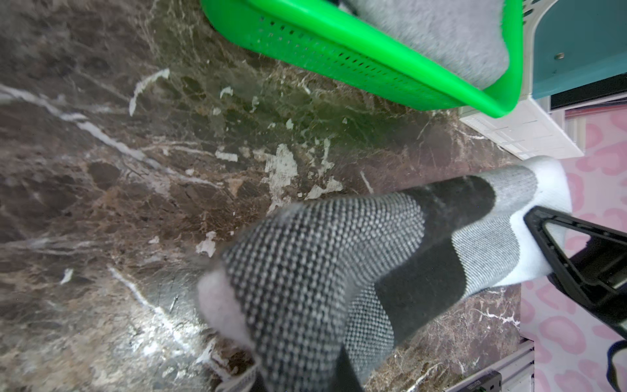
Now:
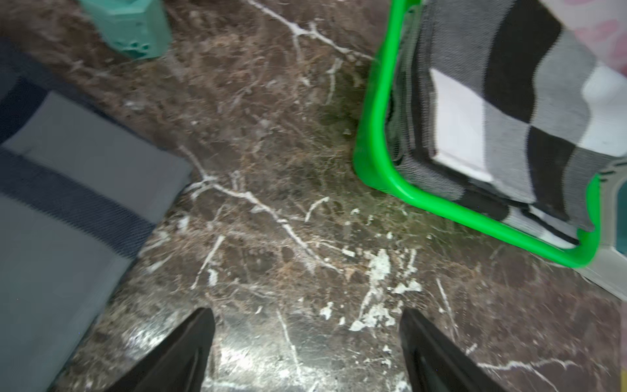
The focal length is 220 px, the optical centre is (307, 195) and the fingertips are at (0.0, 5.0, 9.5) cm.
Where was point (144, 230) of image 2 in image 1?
out of view
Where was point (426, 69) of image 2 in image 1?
out of view
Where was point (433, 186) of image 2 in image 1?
out of view
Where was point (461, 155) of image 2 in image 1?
out of view
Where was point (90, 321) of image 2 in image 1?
out of view
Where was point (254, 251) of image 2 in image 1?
[20, 179]
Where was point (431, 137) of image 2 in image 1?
out of view
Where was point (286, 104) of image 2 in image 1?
out of view
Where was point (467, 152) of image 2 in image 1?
out of view
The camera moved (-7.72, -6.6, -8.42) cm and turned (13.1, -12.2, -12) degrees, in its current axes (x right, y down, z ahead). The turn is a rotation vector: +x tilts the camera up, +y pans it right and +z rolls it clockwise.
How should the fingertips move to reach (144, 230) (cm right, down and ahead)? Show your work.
In image 1: out of view, so can't triangulate
Depth by eye ~ 20.4 cm
Right of the camera ~ -15.2 cm
Down from the camera ~ 3.1 cm
From the fingertips = (right, down, depth) - fingertips = (-15.2, 3.1, 20.4) - (0.0, 5.0, 9.5) = (-15.2, -1.9, 10.9) cm
Would the fingertips close on that exact spot? no
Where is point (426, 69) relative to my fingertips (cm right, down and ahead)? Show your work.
In image 1: out of view, so can't triangulate
Depth by eye ~ 22.3 cm
Right of the camera ~ 12.1 cm
Down from the camera ~ -12.0 cm
From the fingertips = (right, down, depth) - fingertips = (12.1, -12.0, 22.3) - (0.0, 5.0, 9.5) = (12.1, -17.0, 12.8) cm
Would the fingertips close on that exact spot? no
